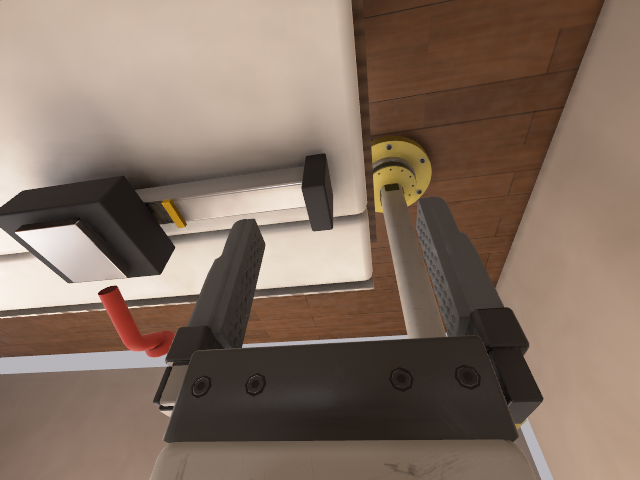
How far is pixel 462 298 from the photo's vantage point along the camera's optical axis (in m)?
0.08

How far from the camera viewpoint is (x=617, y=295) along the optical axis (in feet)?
3.12

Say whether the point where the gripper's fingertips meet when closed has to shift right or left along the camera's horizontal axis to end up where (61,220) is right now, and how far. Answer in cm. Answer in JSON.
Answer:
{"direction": "left", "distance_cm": 22.6}

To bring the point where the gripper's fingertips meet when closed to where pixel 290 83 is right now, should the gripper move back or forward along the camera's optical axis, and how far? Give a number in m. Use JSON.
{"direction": "forward", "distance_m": 0.108}

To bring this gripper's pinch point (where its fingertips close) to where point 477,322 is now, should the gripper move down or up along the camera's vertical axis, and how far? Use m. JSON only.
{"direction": "down", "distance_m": 0.029}

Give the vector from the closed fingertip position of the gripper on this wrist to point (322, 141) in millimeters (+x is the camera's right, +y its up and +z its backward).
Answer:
(-5, 83, -141)

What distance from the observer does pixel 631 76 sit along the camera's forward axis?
82.9cm

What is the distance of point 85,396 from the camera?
275.6 centimetres

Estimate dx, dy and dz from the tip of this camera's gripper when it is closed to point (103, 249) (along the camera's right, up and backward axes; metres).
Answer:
(-0.202, -0.016, -0.136)

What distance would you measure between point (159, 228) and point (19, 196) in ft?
0.39

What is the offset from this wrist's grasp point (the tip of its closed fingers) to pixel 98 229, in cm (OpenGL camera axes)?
(-20.1, 0.2, -12.9)

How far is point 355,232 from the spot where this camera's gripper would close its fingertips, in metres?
0.22

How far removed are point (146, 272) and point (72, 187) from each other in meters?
0.10

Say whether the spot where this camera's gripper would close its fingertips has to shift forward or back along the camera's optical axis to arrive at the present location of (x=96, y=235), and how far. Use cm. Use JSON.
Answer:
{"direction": "forward", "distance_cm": 13.1}

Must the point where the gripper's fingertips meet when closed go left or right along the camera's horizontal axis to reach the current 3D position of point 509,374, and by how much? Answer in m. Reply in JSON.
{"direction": "right", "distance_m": 0.037}

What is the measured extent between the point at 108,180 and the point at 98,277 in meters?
0.10

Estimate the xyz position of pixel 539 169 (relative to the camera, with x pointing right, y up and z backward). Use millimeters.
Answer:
(948, 305, -1278)

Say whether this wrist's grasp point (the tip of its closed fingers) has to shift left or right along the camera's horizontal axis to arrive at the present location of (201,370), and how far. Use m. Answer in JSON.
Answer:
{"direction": "left", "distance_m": 0.035}

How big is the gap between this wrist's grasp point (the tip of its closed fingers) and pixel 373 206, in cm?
25.0

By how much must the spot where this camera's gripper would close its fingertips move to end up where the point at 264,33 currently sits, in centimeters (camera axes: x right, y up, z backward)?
(-4.7, 14.3, -8.6)
